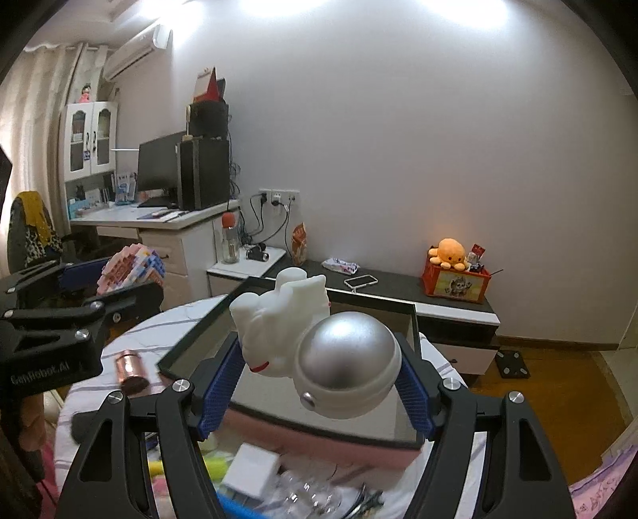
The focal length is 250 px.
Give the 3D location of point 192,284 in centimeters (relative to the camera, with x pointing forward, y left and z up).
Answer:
(106.5, 57.7, -5.3)

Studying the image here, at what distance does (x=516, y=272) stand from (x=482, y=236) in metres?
0.348

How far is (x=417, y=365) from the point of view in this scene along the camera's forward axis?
8.3cm

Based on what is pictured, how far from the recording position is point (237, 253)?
4.084 ft

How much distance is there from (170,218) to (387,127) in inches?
43.68

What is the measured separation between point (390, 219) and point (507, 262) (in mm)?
755

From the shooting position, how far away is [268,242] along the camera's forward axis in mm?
1430

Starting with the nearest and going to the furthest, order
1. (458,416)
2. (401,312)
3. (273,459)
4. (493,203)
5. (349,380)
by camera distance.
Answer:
1. (458,416)
2. (349,380)
3. (273,459)
4. (401,312)
5. (493,203)

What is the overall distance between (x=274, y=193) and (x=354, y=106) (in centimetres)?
64.2

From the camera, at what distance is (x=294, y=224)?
1.349 metres

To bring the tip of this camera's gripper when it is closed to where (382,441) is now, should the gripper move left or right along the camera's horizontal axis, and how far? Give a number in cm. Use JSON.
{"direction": "right", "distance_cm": 5.4}

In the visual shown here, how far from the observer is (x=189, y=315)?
0.385m

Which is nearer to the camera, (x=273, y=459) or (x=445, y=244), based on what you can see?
(x=273, y=459)

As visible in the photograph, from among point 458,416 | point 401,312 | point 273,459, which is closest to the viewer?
point 458,416

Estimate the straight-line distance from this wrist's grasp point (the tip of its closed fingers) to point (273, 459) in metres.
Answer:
0.142

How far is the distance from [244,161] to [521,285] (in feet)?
5.975

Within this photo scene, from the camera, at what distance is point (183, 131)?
110.9cm

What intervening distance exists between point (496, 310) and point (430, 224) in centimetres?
72.6

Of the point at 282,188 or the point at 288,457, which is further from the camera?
the point at 282,188

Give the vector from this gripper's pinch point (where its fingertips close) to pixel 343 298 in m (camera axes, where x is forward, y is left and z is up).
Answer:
(0.247, -0.045, -0.001)

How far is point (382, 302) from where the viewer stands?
0.361 meters

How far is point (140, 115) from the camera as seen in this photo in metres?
1.282

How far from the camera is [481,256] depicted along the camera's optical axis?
3.708 ft

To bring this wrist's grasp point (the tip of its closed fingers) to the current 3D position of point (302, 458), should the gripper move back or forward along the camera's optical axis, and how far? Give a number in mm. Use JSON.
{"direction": "forward", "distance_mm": 60}

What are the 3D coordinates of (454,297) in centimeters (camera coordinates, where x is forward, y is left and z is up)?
(105.2, -68.3, -11.6)

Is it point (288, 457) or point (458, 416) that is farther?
point (288, 457)

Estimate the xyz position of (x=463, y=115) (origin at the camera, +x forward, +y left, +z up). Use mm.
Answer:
(871, -751, 790)
